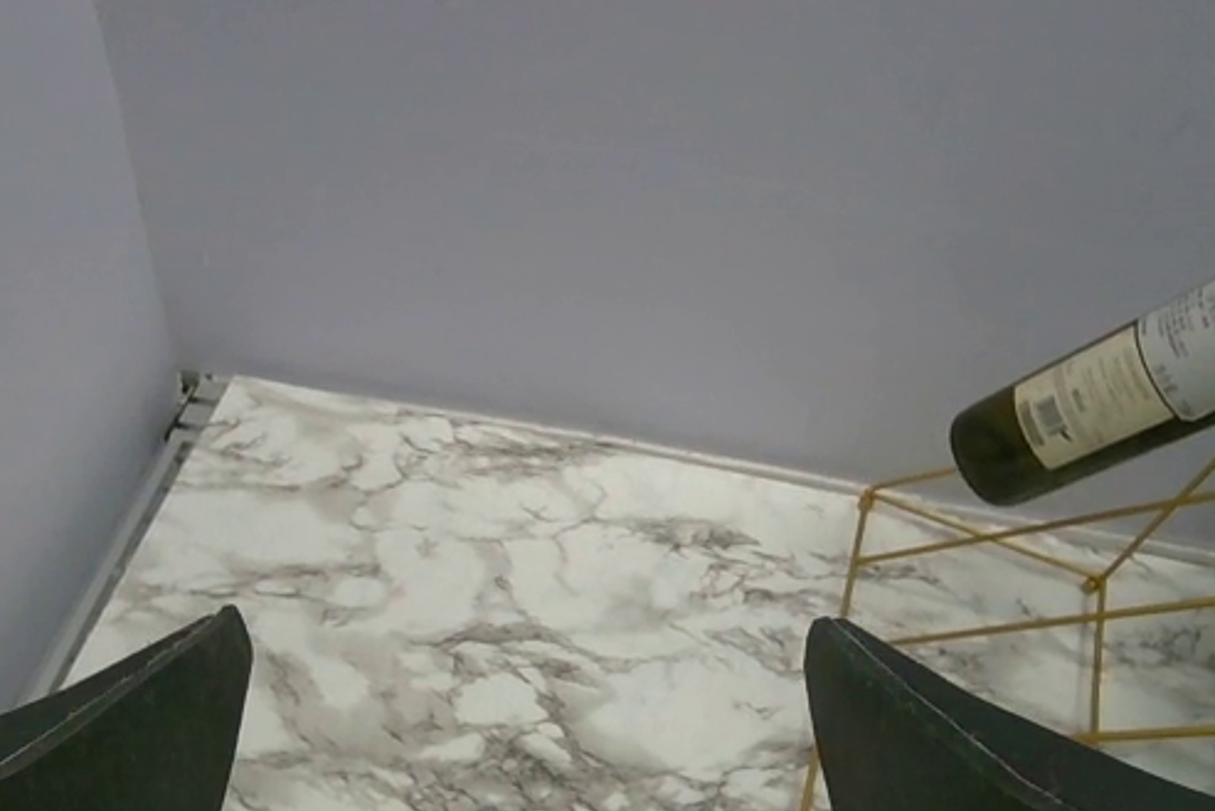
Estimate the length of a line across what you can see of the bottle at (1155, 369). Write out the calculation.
True size ~ 6.9 cm
Endpoints: (1135, 321), (1183, 437)
Size in pixels = sqrt((1183 - 1135)**2 + (437 - 321)**2) = 126 px
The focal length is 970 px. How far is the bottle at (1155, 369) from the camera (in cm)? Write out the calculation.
Depth = focal length * true size / size in pixels = 970 * 6.9 / 126 = 53.1 cm
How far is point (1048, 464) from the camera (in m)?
0.582
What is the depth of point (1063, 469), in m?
0.580
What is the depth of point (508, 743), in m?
0.605
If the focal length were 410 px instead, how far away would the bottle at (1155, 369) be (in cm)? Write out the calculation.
Depth = focal length * true size / size in pixels = 410 * 6.9 / 126 = 22.5 cm
